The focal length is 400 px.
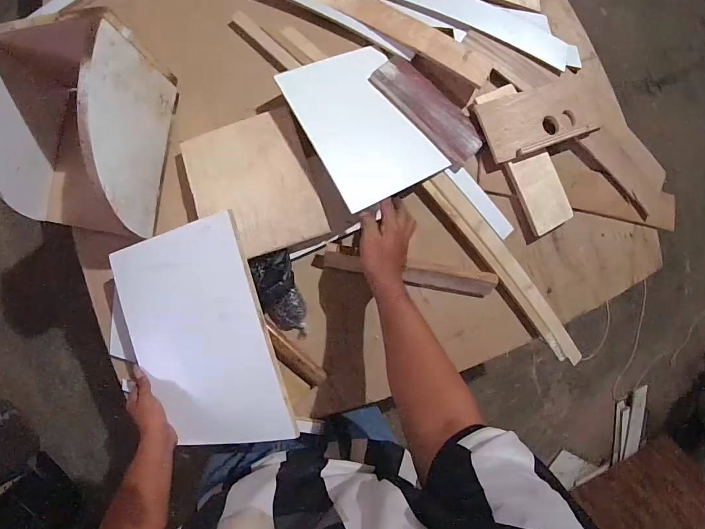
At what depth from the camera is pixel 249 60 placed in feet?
2.213

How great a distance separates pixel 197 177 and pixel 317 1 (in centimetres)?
41.6

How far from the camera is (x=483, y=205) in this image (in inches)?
27.66

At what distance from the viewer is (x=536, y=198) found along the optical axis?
68.4cm

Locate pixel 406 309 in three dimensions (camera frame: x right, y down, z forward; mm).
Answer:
(78, 64, 563)

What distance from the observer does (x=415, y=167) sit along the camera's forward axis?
0.654 metres

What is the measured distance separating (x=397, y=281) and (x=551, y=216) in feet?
1.149

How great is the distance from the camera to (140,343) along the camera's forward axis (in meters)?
0.598

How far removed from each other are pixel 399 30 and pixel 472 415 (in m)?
0.652

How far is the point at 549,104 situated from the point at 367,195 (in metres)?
0.427

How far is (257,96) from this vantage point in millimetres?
688

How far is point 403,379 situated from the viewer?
1.661 ft

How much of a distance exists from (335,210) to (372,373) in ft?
0.991

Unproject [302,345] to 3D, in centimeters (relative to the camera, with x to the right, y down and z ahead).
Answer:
(-8.8, 14.6, 71.1)

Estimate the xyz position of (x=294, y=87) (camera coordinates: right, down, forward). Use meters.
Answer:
(-0.090, -0.293, 0.617)

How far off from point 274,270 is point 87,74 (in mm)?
427

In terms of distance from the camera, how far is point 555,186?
0.687 meters

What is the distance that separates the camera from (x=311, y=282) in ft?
2.328
